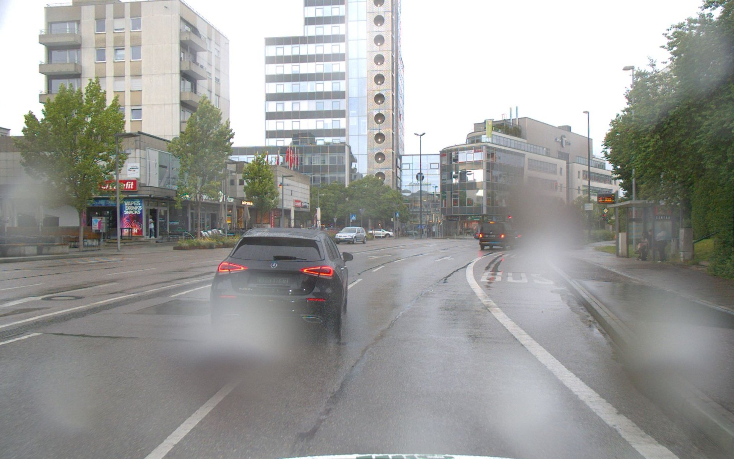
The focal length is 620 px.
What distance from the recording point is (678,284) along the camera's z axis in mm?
17091

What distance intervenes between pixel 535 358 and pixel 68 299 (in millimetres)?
9105

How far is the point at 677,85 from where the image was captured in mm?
20040

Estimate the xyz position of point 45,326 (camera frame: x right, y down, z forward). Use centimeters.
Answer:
(-458, 133, 864)

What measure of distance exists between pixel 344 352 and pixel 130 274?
12.3m

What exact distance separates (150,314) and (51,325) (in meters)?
1.55

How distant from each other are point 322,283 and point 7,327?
4698 mm

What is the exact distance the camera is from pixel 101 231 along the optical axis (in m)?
42.3

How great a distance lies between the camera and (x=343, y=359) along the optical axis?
7064 millimetres

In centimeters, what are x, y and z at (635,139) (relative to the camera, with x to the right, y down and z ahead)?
(841, -264, 1978)

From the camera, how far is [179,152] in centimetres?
4869

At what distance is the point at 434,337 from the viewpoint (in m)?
8.66

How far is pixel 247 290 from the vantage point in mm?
7434

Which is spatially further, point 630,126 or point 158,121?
point 158,121

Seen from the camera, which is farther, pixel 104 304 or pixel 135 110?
pixel 135 110

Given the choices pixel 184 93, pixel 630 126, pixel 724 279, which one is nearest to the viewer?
pixel 724 279

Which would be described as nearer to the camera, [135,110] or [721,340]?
[721,340]

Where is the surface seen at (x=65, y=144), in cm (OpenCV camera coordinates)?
(-1606, -403, 3229)

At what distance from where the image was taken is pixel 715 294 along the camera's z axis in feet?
48.7

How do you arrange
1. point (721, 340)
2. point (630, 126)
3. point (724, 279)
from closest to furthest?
point (721, 340) → point (724, 279) → point (630, 126)

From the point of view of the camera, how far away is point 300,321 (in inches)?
287

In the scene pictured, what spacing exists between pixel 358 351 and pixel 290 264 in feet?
4.35

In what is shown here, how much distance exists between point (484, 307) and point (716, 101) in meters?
10.7
